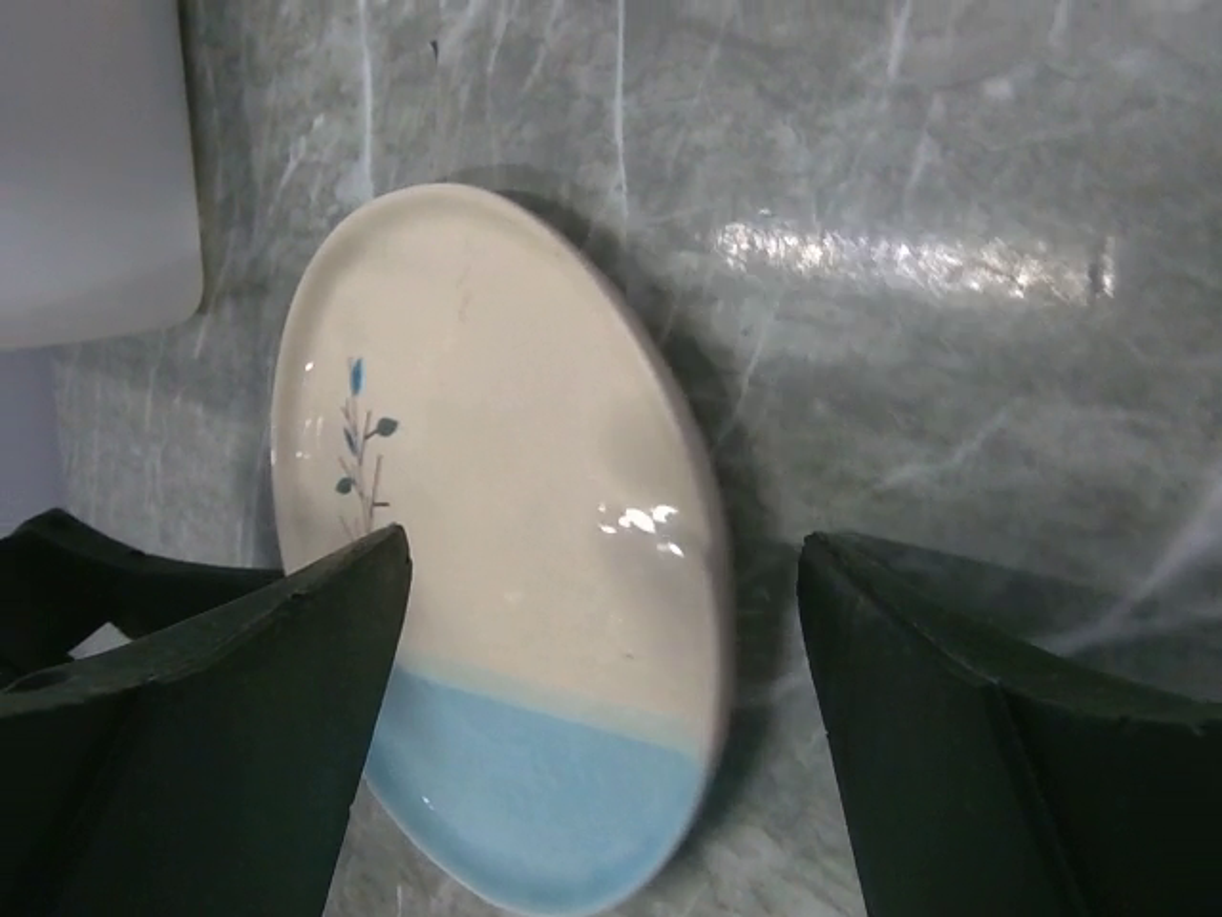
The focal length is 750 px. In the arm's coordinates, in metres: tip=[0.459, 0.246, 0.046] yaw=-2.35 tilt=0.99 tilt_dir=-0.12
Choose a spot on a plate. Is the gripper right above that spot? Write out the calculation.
Plate: at (472, 396)
Going straight down, the gripper lands at: (682, 524)
Offset right in the image: about -0.073 m
Offset up in the image: about 0.025 m
Image right, in the arm's axes = (cos(yaw), sin(yaw)) = (cos(-2.35), sin(-2.35)) = (-0.703, -0.711)
Image up, in the arm's axes = (-sin(yaw), cos(yaw)) = (0.711, -0.703)
Move = offset right * image right + offset up * image up = -0.073 * (-0.703, -0.711) + 0.025 * (0.711, -0.703) = (0.069, 0.034) m
Goal = tip + move = (0.459, 0.246) + (0.069, 0.034) = (0.528, 0.280) m
Length of the move = sqrt(0.069^2 + 0.034^2) = 0.077 m
Lined up (within 0.02 m)? 0.077 >= 0.02, so no
